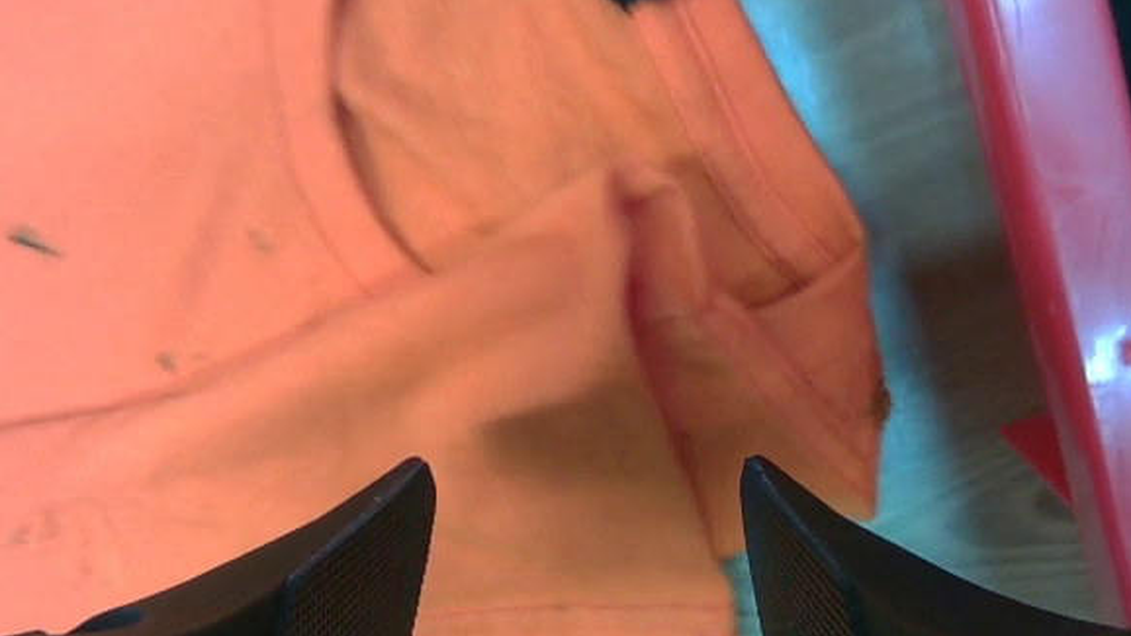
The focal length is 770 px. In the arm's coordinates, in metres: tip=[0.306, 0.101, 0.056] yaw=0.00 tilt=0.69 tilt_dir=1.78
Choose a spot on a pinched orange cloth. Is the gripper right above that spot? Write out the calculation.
Pinched orange cloth: at (355, 194)
Spot straight below the gripper: (608, 436)
Gap right in the picture ≈ -0.064 m
Gap up in the picture ≈ 0.055 m
Picture right, in the arm's axes = (cos(yaw), sin(yaw)) = (cos(0.00), sin(0.00)) = (1.000, 0.000)
Picture up, in the arm's axes = (-sin(yaw), cos(yaw)) = (0.000, 1.000)
Move = gap right × picture right + gap up × picture up = -0.064 × (1.000, 0.000) + 0.055 × (0.000, 1.000) = (-0.064, 0.055) m
Goal = tip + move = (0.306, 0.101) + (-0.064, 0.055) = (0.242, 0.156) m
Length of the move = √((-0.064)² + 0.055²) = 0.084 m
Lined up (within 0.02 m)? 0.084 ≥ 0.02, so no
